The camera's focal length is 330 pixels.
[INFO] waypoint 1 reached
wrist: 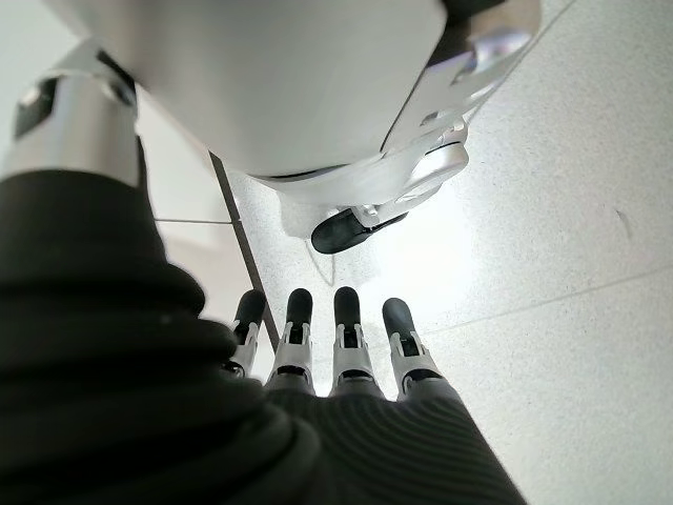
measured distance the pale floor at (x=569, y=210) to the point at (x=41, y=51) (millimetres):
720
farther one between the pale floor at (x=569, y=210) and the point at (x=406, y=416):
pale floor at (x=569, y=210)
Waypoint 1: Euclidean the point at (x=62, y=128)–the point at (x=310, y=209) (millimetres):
562
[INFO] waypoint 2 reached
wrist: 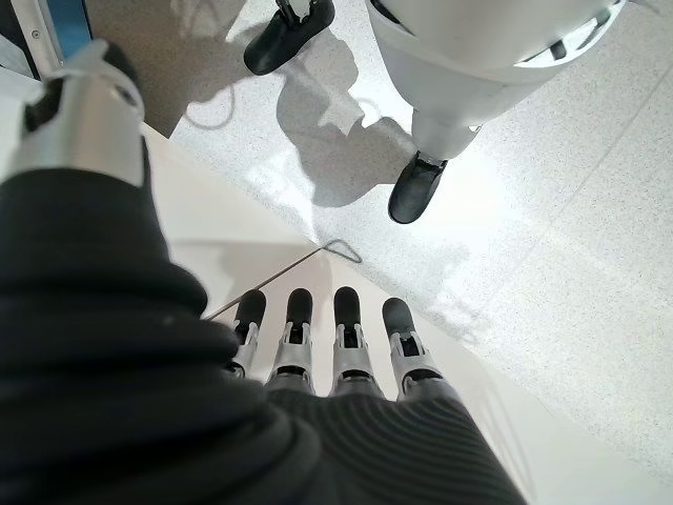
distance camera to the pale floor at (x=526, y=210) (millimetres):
575
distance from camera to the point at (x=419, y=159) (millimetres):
550
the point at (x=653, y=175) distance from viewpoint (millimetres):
542
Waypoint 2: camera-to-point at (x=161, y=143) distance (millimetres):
524
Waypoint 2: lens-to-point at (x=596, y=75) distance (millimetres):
549
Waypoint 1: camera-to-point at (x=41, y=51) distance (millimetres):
299
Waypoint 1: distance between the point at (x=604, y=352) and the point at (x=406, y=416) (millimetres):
676
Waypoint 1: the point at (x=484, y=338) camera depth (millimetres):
578
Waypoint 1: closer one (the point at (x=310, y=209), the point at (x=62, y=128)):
point at (x=62, y=128)
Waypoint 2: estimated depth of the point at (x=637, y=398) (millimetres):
551
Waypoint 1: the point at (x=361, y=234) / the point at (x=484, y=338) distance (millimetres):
276
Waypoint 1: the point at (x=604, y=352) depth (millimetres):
551
